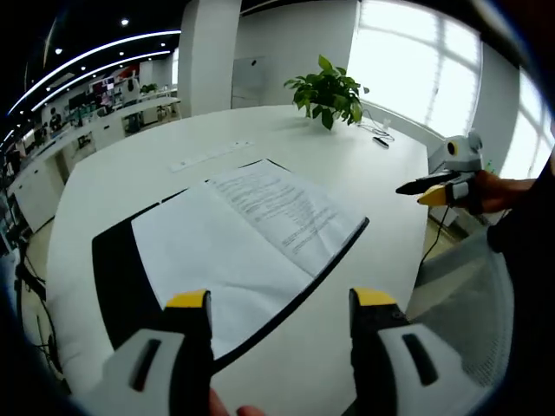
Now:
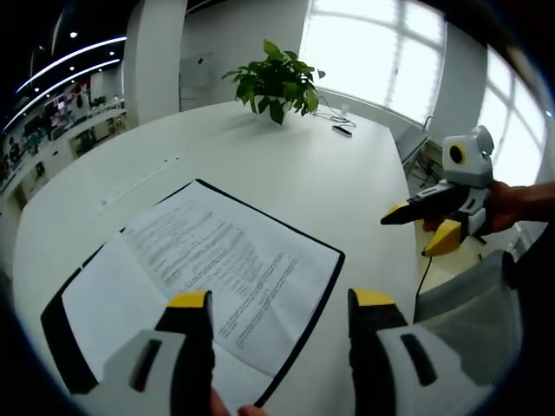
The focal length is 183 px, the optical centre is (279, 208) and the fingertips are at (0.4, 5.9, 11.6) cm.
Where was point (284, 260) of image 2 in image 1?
[329, 211]
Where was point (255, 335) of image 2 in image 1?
[305, 248]
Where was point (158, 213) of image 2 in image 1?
[237, 174]
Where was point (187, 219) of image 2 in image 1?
[262, 180]
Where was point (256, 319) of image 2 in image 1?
[307, 239]
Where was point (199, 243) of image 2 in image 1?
[271, 194]
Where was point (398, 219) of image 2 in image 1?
[408, 191]
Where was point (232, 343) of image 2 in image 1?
[290, 250]
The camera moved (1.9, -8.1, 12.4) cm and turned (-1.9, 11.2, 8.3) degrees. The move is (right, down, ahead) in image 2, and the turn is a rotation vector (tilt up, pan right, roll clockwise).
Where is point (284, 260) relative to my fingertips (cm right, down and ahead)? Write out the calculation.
In image 1: (329, 211)
Lens distortion: small
With the camera's turn undone = (329, 211) rotated by (1.9, -11.2, -8.3) degrees = (292, 200)
Disparity in y = 200 − 260 = -60 px
Pixels from centre = 200 − 208 = -8 px
Depth = (focal length × move down − pixels from centre × move ahead) ÷ disparity = (183 × (-8.1) − (-8) × 12.4) ÷ (-60) = (-1482.3 − (-99.2)) ÷ (-60) = -1383.1 ÷ (-60) = 23.1 cm
Right of the camera ≈ 0.6 cm
Down from the camera ≈ 6.7 cm
From the fingertips = (right, down, depth) − fingertips = (0.6, 6.7, 23.1) − (0.4, 5.9, 11.6) = (0.2, 0.8, 11.5) cm
Would closing now pinch that exact spot? no
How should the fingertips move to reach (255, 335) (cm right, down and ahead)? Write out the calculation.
In image 1: (305, 248)
Lens distortion: too large to triangulate
Depth by eye ≈ 15.3 cm
Right of the camera ≈ -2.5 cm
Down from the camera ≈ 13.1 cm
From the fingertips = (right, down, depth) − fingertips = (-2.5, 13.1, 15.3) − (0.4, 5.9, 11.6) = (-2.9, 7.2, 3.7) cm
Would closing now pinch that exact spot? no
